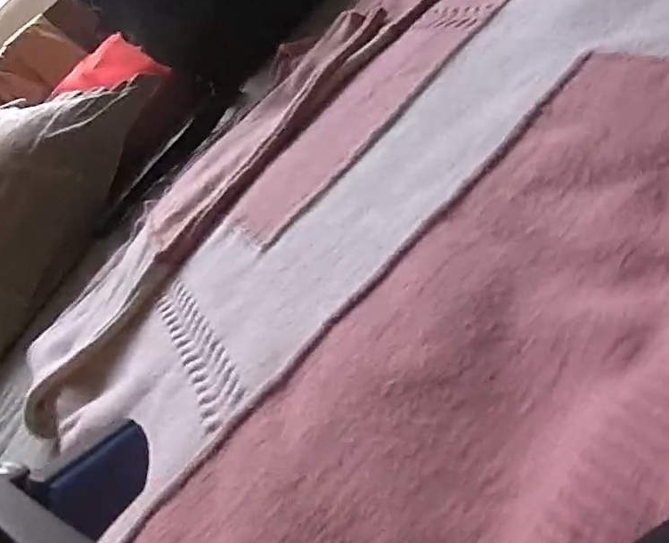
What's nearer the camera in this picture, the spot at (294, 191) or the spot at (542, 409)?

the spot at (542, 409)

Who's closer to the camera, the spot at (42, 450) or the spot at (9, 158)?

the spot at (42, 450)

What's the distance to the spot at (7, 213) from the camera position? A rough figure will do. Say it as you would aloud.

twenty-eight inches

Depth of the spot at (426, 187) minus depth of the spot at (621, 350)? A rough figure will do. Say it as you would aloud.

four inches

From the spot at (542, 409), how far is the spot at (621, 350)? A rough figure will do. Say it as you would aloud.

one inch

